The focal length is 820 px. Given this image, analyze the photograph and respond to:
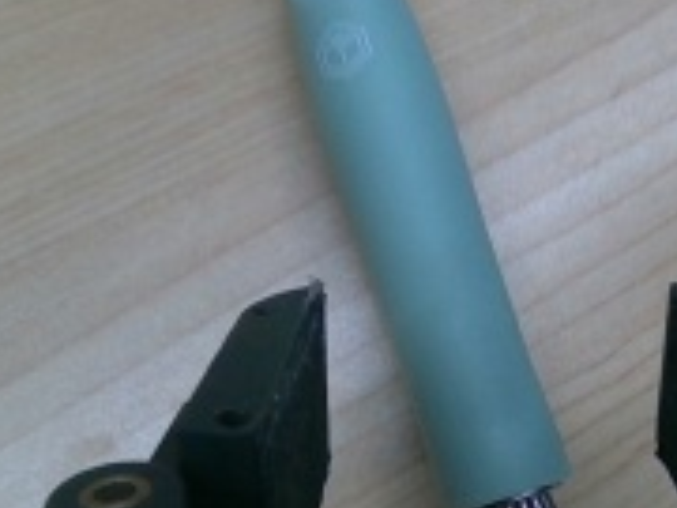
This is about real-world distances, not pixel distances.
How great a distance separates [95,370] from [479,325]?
0.07 metres

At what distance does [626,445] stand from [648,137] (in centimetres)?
6.4

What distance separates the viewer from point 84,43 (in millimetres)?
176

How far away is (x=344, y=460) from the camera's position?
0.15 metres

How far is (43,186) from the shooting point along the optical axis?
16.9 cm

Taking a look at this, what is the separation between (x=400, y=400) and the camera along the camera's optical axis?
156 mm

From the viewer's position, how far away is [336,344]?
0.522 feet

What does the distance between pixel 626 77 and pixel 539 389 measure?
7.7 centimetres

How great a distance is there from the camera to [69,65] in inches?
6.90

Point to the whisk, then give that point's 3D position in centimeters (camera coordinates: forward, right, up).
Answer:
(423, 257), at (13.9, 1.5, -0.1)

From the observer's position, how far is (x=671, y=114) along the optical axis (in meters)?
0.17

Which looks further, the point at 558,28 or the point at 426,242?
the point at 558,28

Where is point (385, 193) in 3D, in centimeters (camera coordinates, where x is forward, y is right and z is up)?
(14.4, 0.9, 1.0)

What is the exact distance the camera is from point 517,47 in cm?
17.4

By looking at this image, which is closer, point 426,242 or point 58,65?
point 426,242

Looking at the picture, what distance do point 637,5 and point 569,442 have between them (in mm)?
95

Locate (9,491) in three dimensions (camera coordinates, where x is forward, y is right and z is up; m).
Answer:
(0.154, -0.061, -0.044)

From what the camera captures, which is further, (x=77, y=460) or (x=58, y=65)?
(x=58, y=65)
